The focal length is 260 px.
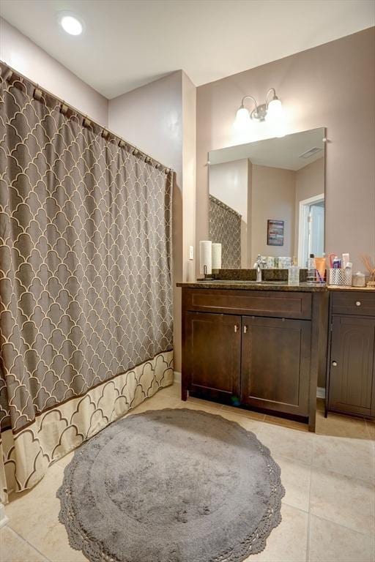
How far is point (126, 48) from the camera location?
2.02 metres

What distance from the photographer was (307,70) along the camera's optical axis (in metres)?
2.04

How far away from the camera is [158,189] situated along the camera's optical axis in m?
2.12

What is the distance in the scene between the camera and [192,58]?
6.92ft

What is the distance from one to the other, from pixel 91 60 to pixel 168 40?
666mm

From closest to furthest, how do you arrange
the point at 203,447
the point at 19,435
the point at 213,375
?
the point at 19,435 < the point at 203,447 < the point at 213,375

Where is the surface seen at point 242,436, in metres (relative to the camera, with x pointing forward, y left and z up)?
(1.60, -0.33, -0.95)

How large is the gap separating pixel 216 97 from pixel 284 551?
9.83ft

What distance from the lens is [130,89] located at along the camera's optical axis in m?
2.51

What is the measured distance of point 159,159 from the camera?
2379 mm

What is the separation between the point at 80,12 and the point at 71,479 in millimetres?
2766

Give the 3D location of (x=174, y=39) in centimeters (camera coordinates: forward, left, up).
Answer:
(193, 9, 178)

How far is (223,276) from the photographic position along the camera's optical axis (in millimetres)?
2381

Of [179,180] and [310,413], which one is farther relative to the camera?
[179,180]

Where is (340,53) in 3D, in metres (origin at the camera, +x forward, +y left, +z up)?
(1.93, -1.12, 1.67)

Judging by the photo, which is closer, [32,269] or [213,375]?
[32,269]

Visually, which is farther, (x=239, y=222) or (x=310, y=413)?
(x=239, y=222)

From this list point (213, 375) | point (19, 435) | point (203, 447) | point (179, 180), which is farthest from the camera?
point (179, 180)

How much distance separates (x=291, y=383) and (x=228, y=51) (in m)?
2.48

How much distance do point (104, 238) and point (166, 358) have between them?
1.21m

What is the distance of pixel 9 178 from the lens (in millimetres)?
1127

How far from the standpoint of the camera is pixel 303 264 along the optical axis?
6.98ft

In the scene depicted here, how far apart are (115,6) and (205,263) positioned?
6.00 ft
